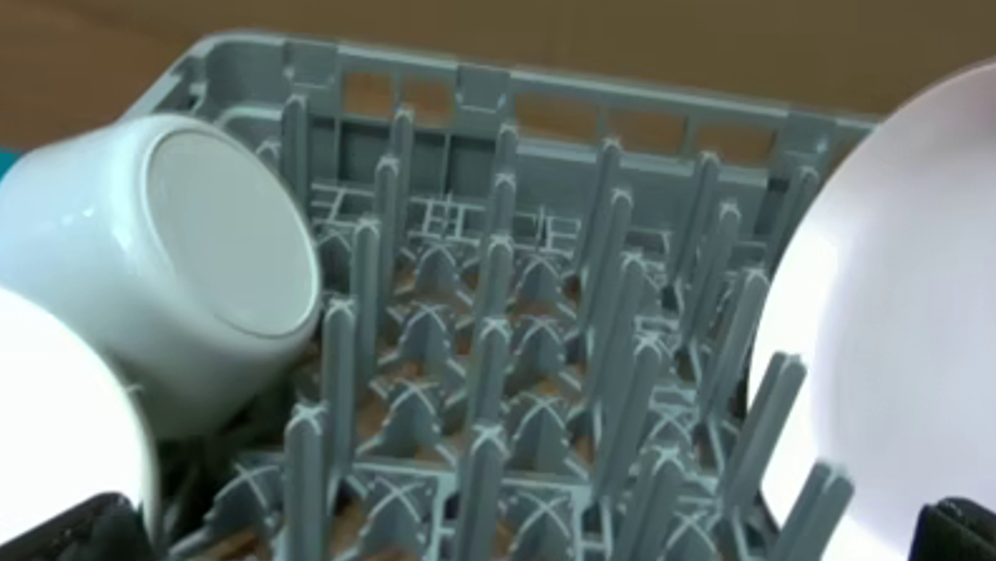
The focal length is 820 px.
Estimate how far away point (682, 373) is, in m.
0.40
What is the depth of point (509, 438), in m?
0.34
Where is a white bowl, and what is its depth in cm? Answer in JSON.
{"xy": [147, 232], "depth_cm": 24.5}
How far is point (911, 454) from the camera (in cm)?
27.0
